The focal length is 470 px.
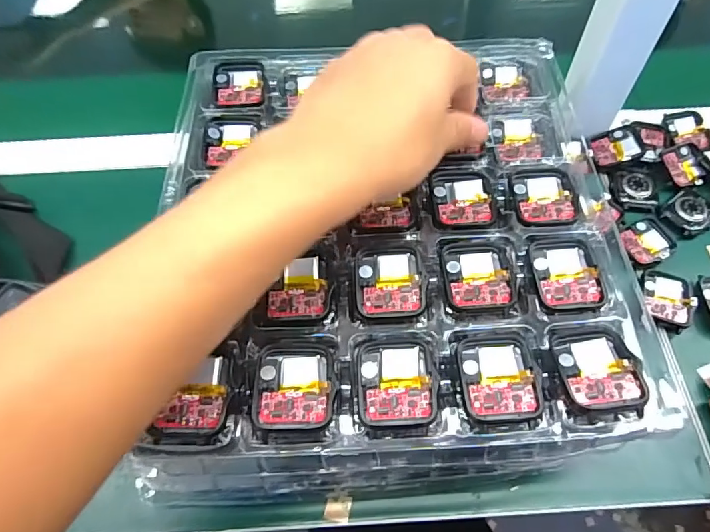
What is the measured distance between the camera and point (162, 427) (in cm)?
21.8

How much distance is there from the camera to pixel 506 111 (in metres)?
0.327

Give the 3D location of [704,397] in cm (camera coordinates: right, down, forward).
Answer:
(23.9, 9.0, 31.0)

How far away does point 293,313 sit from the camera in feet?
0.813

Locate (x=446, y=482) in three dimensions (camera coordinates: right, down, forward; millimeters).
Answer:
(56, 132, 284)

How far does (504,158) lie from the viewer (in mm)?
312

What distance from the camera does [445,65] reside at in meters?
0.235

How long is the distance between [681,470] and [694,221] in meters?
0.198

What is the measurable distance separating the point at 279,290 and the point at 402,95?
4.64 inches

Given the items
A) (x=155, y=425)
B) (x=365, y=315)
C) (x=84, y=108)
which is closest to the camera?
(x=155, y=425)

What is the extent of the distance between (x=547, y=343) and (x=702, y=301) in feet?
0.621

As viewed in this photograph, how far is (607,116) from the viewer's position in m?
0.399

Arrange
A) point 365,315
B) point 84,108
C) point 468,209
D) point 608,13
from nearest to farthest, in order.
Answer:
point 365,315 < point 468,209 < point 608,13 < point 84,108

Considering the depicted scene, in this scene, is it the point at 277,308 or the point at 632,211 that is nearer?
the point at 277,308

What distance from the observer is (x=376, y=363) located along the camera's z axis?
229 millimetres

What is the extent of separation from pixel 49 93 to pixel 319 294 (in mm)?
1357

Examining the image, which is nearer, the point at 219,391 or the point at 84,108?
the point at 219,391

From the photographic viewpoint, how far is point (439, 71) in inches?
9.14

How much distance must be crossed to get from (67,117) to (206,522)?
135.7 cm

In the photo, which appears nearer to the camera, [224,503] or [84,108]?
[224,503]

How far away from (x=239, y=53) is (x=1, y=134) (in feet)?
3.897

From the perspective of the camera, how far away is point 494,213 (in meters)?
0.275

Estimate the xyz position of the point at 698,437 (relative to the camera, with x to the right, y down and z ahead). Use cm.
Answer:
(22.6, 11.2, 29.7)
